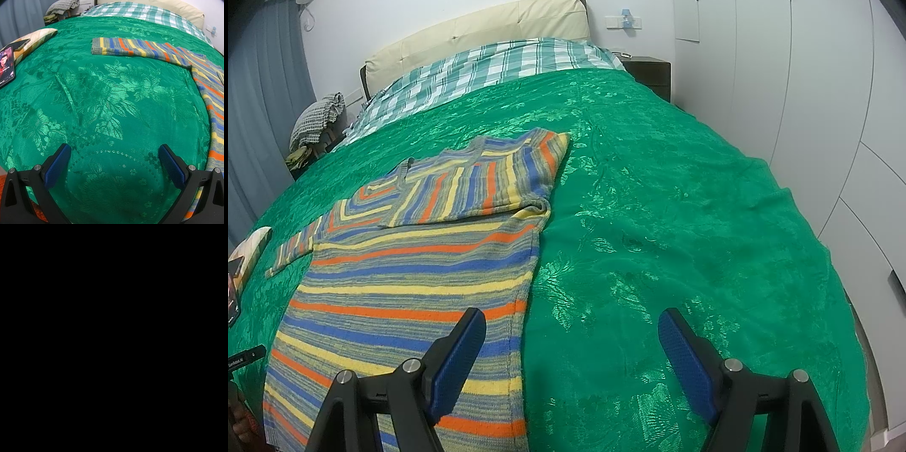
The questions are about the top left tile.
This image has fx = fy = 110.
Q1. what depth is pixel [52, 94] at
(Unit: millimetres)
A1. 121 millimetres

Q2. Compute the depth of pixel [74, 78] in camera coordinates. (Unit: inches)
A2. 5.4 inches

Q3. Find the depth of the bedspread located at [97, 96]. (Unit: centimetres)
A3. 12.1 centimetres

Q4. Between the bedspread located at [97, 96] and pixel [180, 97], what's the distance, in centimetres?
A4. 11.1 centimetres

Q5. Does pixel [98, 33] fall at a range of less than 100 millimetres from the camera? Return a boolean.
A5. false

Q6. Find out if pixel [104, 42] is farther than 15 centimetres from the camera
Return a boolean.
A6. true

